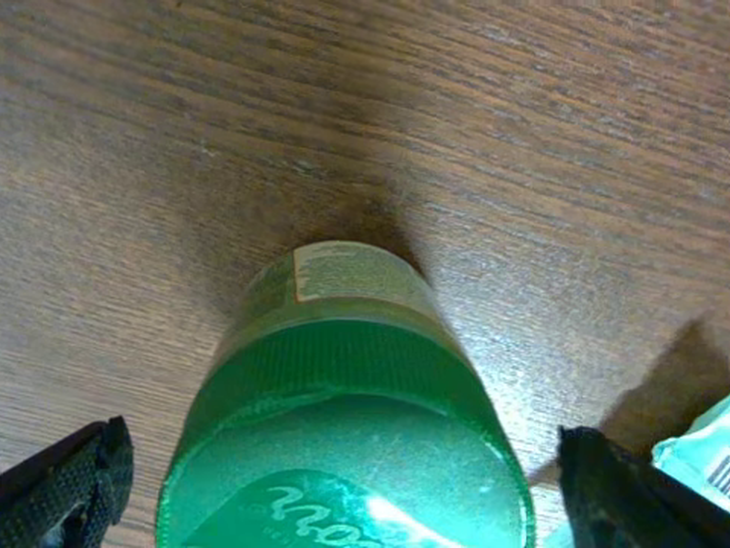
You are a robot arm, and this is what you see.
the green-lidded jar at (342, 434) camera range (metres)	0.073
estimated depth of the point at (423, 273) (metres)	0.159
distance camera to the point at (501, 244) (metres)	0.158
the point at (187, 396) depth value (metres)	0.168
